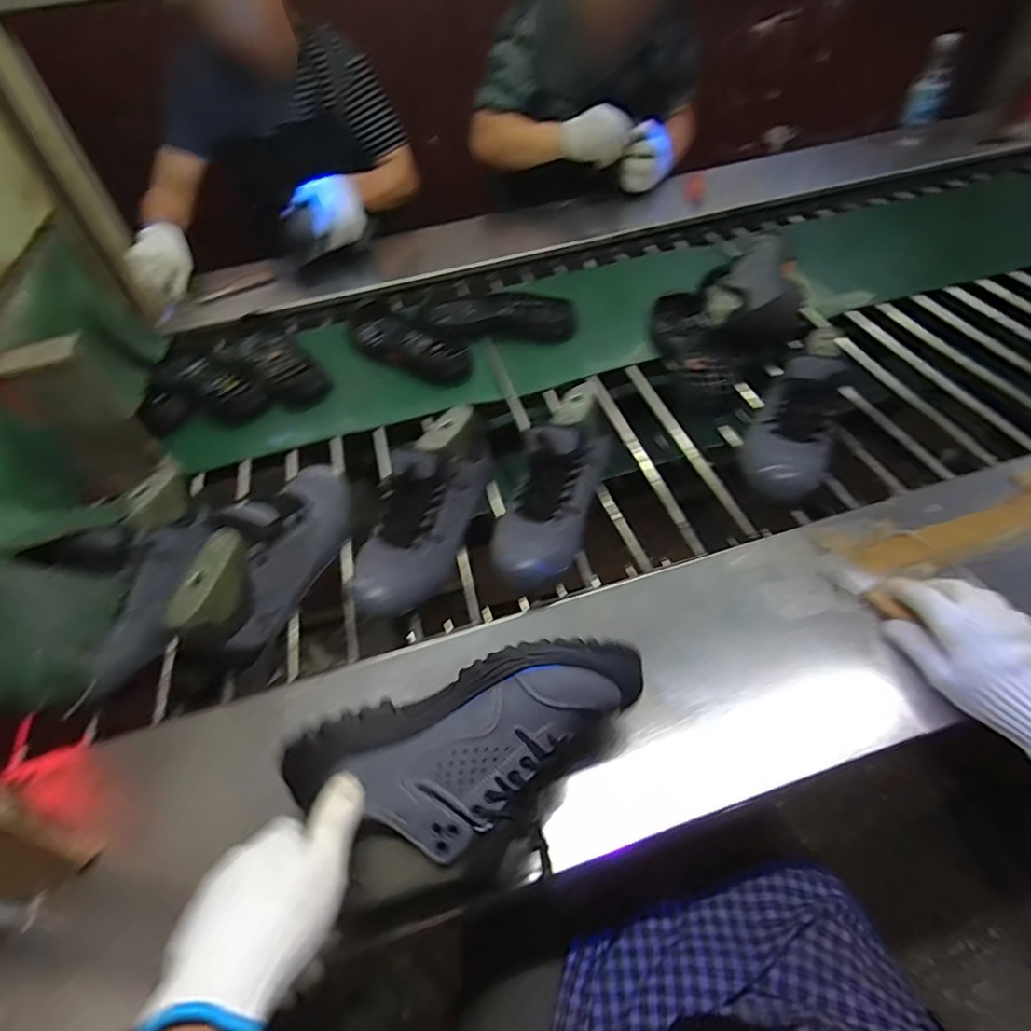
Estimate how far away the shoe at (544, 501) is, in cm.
65.2
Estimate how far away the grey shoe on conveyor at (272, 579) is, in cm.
65.4
